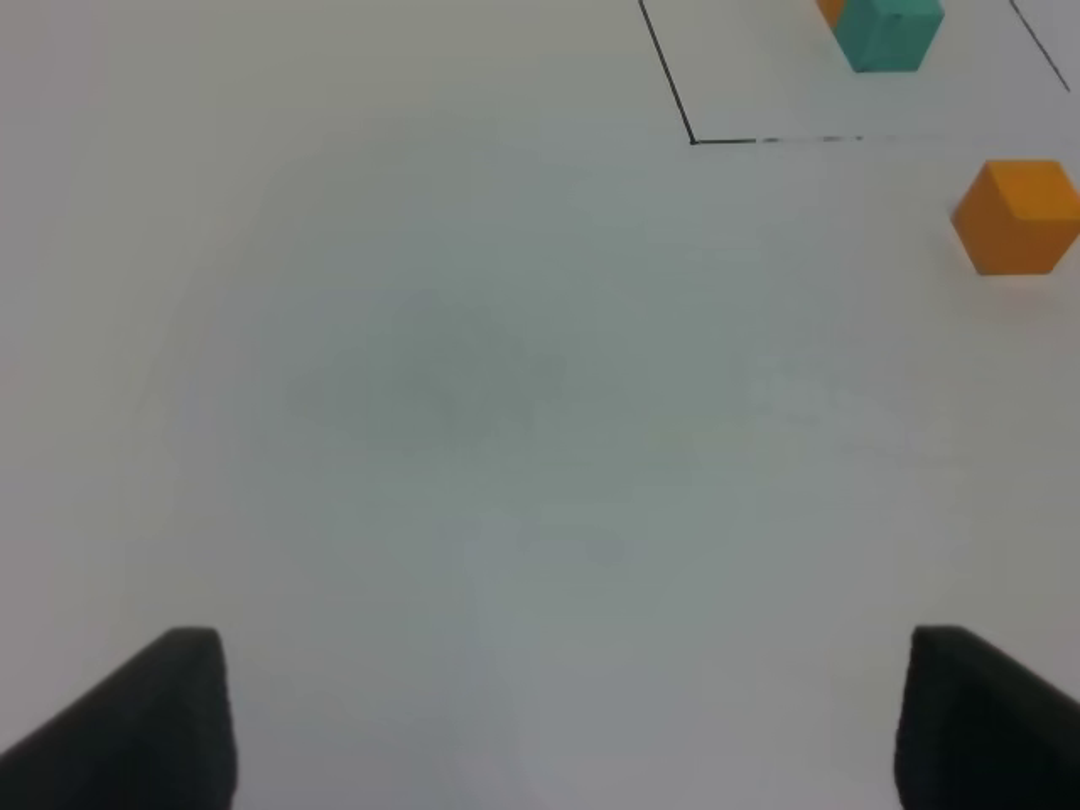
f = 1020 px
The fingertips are 0.232 metres off the table.
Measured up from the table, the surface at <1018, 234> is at 0.028 metres.
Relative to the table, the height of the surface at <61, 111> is 0.000 metres.
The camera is 0.351 metres above the table.
